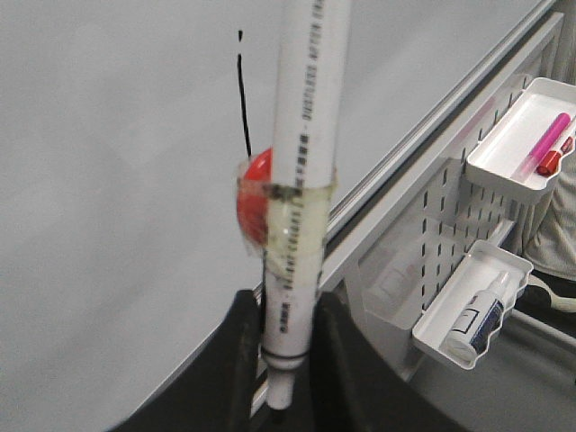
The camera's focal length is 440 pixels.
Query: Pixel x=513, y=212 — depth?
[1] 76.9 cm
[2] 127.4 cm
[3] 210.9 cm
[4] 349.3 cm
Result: [1] 76.9 cm
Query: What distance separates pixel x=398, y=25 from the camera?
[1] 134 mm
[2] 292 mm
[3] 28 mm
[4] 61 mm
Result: [2] 292 mm
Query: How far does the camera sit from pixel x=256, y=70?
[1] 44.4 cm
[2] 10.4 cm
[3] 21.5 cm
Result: [3] 21.5 cm
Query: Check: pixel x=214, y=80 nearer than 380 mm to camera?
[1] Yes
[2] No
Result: [1] Yes
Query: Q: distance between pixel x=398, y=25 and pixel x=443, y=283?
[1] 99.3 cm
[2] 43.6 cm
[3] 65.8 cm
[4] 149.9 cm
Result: [2] 43.6 cm
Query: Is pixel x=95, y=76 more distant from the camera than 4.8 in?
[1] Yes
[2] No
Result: [1] Yes
